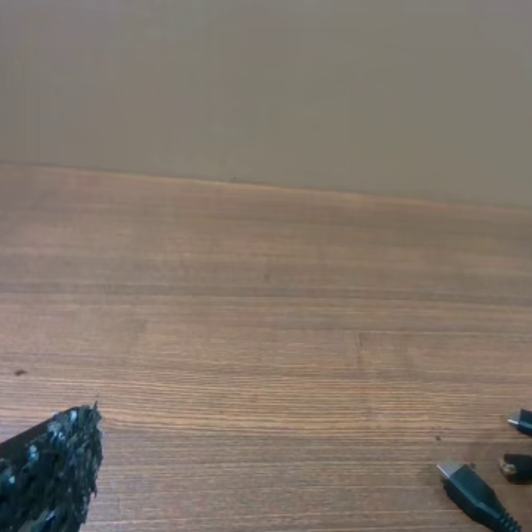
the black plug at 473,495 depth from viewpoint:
25.8 centimetres
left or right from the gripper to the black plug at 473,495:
right
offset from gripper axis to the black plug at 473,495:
7.6 centimetres to the right; 15.3 centimetres down
